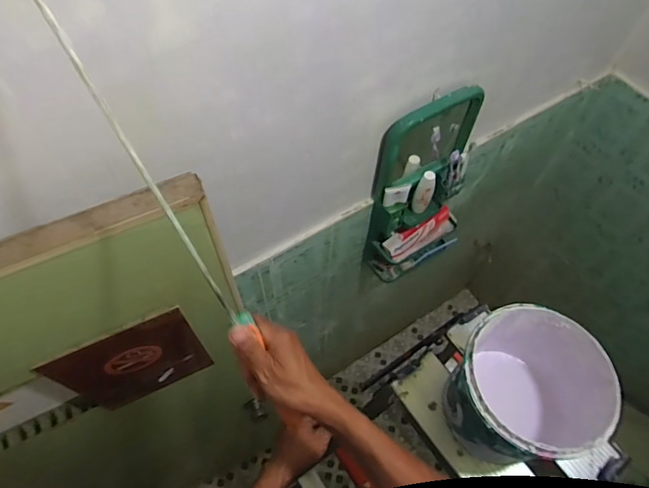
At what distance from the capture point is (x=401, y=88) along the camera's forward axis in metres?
0.841

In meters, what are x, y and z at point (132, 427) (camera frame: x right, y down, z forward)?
(-0.892, 0.850, 2.086)

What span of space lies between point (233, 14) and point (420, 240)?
859 millimetres

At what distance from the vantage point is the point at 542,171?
1.790m

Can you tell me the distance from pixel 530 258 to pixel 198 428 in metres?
1.754

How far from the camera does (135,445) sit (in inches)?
81.95

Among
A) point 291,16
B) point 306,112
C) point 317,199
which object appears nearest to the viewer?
point 291,16

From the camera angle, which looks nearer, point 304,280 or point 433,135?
point 433,135

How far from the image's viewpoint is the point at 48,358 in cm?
63.6

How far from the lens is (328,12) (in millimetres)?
626

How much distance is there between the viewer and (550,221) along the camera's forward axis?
187.9cm

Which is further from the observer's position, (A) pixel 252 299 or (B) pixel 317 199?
(A) pixel 252 299

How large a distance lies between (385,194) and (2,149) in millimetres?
746

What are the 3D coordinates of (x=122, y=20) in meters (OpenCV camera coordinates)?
(-0.209, -0.231, 0.466)

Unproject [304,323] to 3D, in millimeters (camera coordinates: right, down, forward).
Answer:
(-63, 257, 1461)

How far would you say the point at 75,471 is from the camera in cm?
195.5

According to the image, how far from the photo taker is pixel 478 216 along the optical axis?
6.758ft

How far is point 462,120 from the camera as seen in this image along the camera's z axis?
1076 mm

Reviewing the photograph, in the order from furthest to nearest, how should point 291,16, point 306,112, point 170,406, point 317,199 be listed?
point 170,406 → point 317,199 → point 306,112 → point 291,16

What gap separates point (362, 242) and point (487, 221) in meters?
1.038

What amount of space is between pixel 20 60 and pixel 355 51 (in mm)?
461

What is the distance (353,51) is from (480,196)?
1.440m

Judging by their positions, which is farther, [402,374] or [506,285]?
[506,285]
